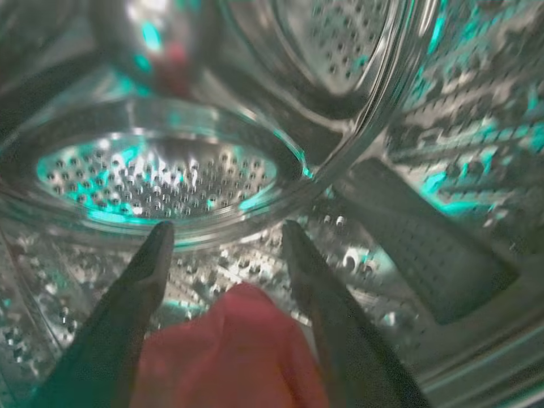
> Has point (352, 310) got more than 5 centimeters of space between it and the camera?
Yes.
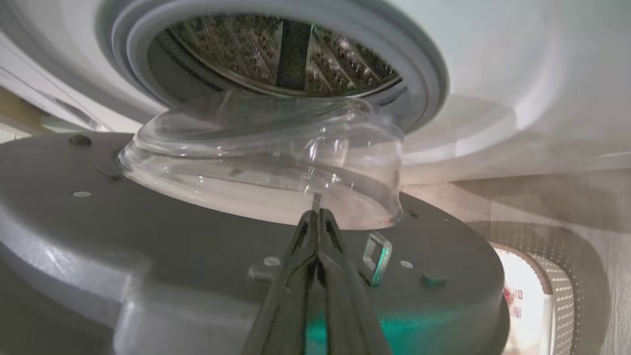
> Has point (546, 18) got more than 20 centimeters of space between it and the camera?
No.
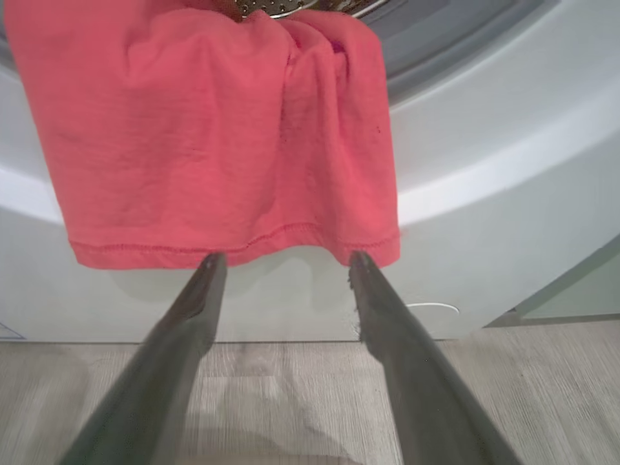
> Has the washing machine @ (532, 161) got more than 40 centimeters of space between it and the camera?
No.
